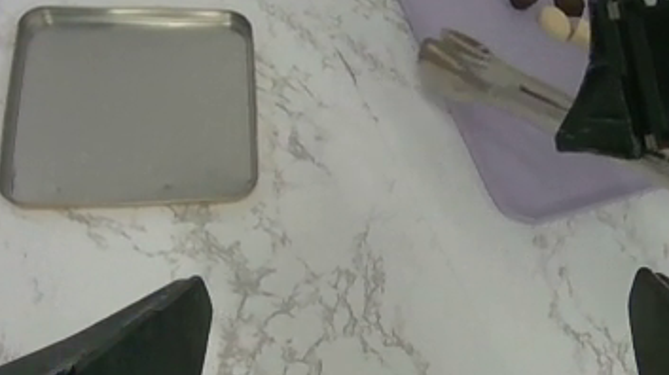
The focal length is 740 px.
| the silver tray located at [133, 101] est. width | 18.8 centimeters |
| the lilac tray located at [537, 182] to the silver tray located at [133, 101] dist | 33.8 centimeters |
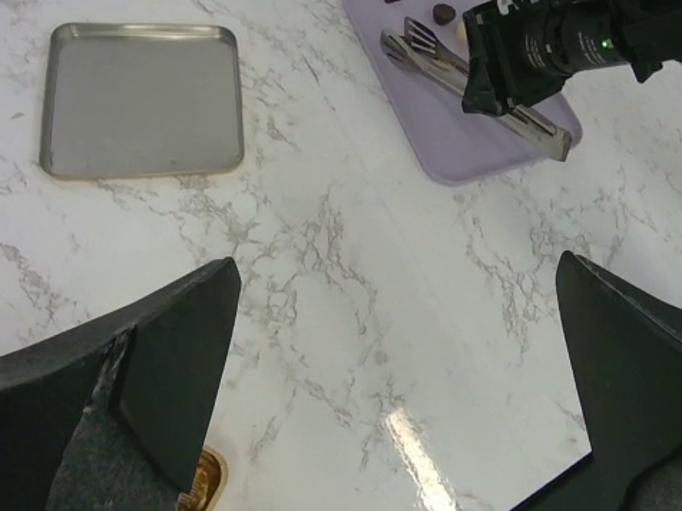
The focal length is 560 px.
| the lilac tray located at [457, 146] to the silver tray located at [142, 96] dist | 34.3 centimeters |
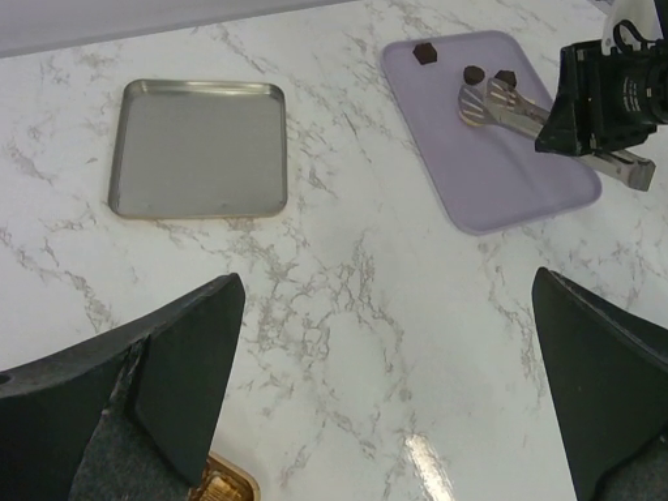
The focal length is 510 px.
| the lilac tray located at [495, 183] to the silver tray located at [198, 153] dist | 35.8 centimeters |
